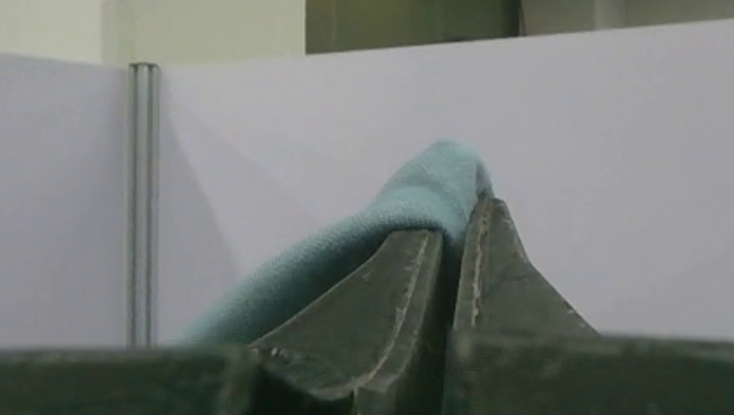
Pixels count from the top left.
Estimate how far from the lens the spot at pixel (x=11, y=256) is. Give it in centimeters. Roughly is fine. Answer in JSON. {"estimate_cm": 104}
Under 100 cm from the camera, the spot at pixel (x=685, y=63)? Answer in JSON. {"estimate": true}
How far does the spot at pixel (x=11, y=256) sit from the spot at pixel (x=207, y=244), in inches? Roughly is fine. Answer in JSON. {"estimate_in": 9}
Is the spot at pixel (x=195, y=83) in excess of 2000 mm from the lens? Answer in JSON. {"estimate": false}
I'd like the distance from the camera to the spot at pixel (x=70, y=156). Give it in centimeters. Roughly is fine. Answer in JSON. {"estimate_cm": 108}
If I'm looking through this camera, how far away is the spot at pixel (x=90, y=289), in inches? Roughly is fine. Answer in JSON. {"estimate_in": 44}
